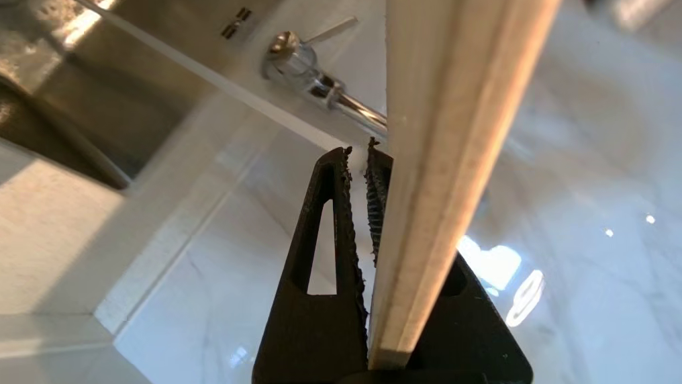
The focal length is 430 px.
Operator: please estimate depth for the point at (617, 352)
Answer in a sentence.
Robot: The camera is 50.7 centimetres from the point at (617, 352).
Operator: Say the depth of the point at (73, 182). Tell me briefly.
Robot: Looks like 40.7 centimetres.
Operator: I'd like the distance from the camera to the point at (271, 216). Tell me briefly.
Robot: Roughly 58.5 centimetres.
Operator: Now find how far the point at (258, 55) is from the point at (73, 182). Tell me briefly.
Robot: Just about 27.0 centimetres.
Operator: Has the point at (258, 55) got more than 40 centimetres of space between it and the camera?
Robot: Yes
